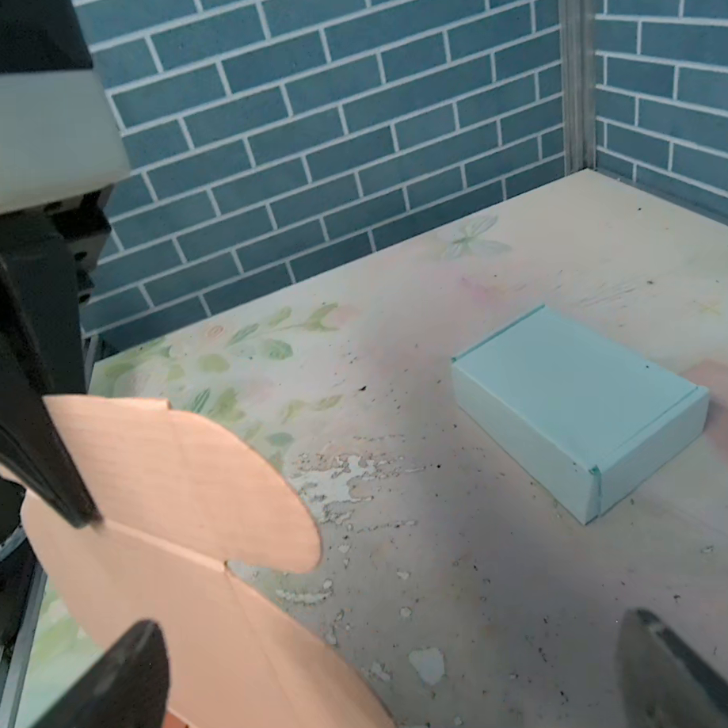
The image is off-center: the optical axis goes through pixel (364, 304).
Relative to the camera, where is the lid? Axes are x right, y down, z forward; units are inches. (-1.8, 1.4, 5.0)
